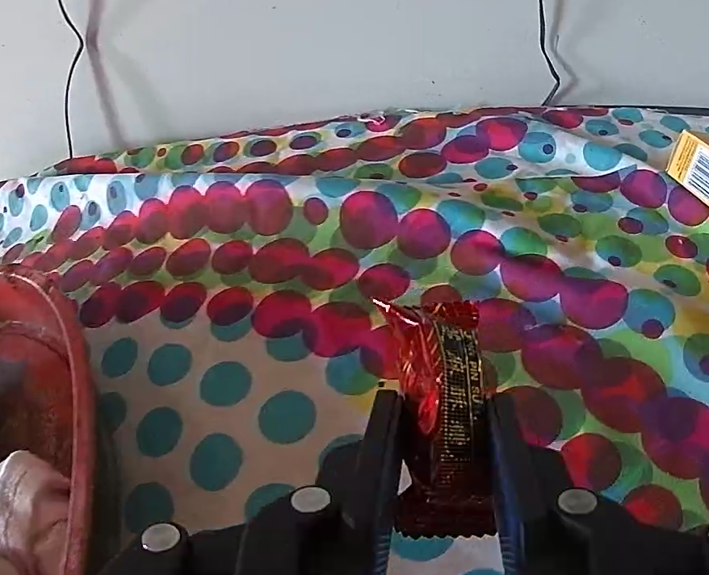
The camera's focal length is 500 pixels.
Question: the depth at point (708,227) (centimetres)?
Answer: Roughly 21 cm

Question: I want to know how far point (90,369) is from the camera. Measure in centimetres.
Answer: Roughly 18 cm

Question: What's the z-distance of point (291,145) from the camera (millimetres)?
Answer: Roughly 351 mm

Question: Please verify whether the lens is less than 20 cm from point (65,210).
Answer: Nope

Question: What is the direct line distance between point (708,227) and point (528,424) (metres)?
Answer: Roughly 0.15 m

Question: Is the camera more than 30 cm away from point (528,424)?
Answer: Nope

